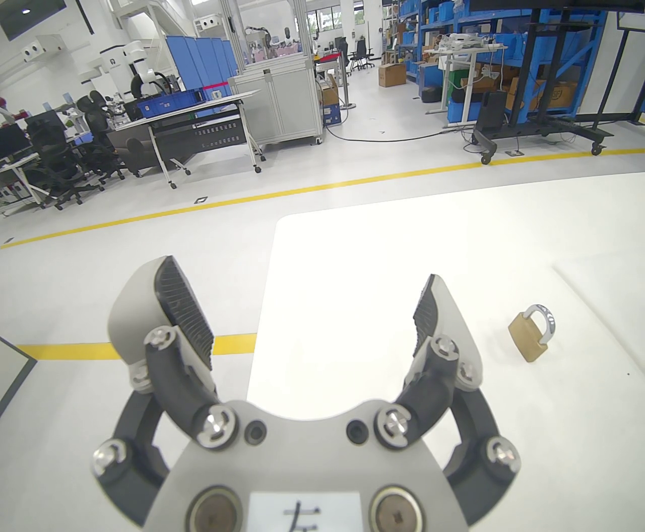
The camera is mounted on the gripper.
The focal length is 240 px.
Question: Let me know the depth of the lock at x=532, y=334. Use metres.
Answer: 0.240 metres

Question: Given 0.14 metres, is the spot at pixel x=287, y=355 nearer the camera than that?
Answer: no

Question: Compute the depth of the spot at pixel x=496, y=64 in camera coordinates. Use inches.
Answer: 90.0 inches

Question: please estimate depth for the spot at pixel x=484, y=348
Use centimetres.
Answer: 26.7 centimetres

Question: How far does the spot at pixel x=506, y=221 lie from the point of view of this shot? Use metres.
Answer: 0.403 metres

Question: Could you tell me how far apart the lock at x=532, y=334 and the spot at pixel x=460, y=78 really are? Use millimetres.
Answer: 3615 millimetres

